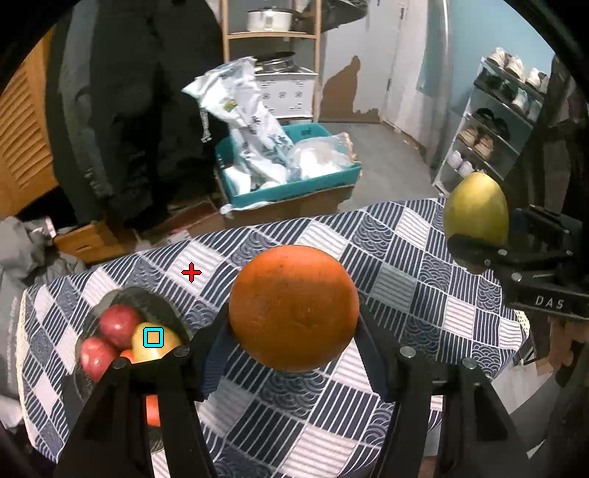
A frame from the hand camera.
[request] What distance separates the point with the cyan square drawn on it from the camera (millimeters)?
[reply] 223
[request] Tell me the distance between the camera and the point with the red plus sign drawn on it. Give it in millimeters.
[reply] 323
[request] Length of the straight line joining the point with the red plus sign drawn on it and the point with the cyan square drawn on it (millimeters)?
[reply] 124
